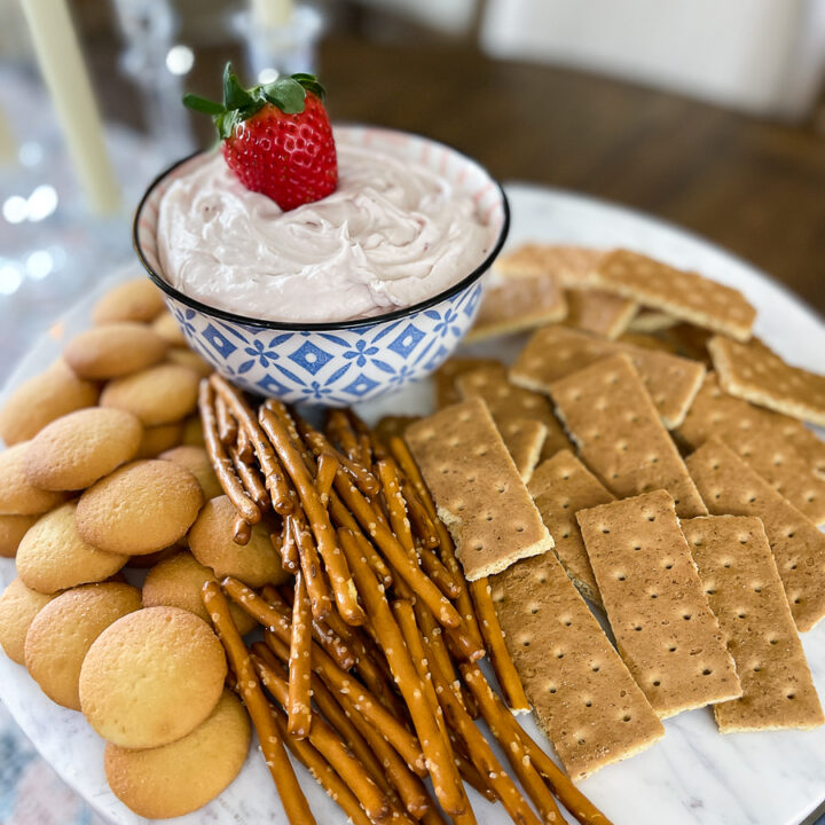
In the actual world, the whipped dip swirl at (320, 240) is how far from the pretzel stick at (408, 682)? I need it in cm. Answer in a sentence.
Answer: The segment joining the whipped dip swirl at (320, 240) and the pretzel stick at (408, 682) has a length of 13.1 centimetres.
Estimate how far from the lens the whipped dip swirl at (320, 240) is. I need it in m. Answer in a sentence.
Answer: The whipped dip swirl at (320, 240) is at a depth of 0.355 metres.
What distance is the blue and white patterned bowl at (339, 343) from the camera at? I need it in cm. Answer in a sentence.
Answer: The z-distance from the camera to the blue and white patterned bowl at (339, 343) is 34.9 centimetres.
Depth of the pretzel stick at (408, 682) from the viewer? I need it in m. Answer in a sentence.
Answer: The range from the camera to the pretzel stick at (408, 682) is 0.313 metres.
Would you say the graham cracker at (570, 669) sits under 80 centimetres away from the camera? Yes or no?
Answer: Yes.
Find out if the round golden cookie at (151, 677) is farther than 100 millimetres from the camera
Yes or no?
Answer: Yes.
